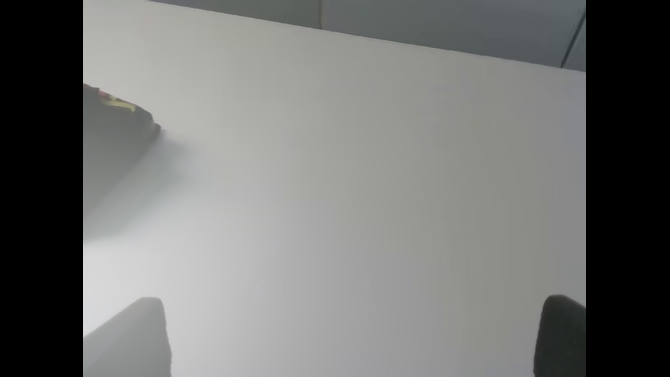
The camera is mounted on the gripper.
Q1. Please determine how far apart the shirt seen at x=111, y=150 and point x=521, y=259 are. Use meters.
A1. ~0.392 metres.

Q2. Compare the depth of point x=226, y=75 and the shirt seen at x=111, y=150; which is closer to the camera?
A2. The shirt seen at x=111, y=150.

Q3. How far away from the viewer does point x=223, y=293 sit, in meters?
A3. ~0.404 metres.

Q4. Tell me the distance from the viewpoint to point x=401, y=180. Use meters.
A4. ~0.487 metres.

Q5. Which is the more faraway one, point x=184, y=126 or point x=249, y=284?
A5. Point x=184, y=126.

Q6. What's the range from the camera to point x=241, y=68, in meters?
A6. ~0.606 metres.

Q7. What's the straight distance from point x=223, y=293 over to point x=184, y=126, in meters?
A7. ~0.222 metres.

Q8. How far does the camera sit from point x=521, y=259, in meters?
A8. ~0.426 metres.

